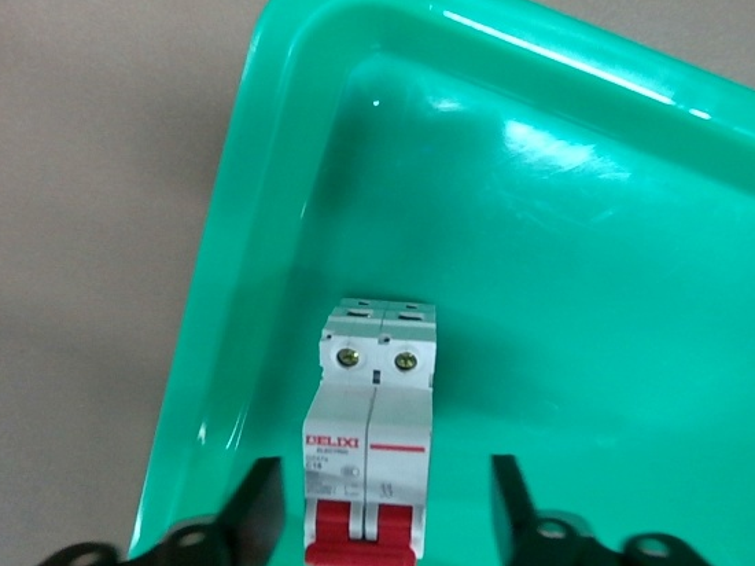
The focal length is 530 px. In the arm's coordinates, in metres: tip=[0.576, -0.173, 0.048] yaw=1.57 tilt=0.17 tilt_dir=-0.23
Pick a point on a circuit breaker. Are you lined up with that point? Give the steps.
Circuit breaker: pixel (372, 434)
Going straight down, the gripper lands at: (385, 478)
Gap right in the picture ≈ -0.002 m
Gap up in the picture ≈ 0.024 m
Picture right, in the arm's axes = (cos(yaw), sin(yaw)) = (cos(1.57), sin(1.57)) = (0.001, 1.000)
Picture up, in the arm's axes = (-sin(yaw), cos(yaw)) = (-1.000, 0.001)
Move = gap right × picture right + gap up × picture up = -0.002 × (0.001, 1.000) + 0.024 × (-1.000, 0.001) = (-0.024, -0.002) m
New position = tip + move = (0.576, -0.173) + (-0.024, -0.002) = (0.552, -0.175) m
Distance to move = √((-0.024)² + (-0.002)²) = 0.024 m
Lined up (within 0.02 m)? 0.024 ≥ 0.02, so no
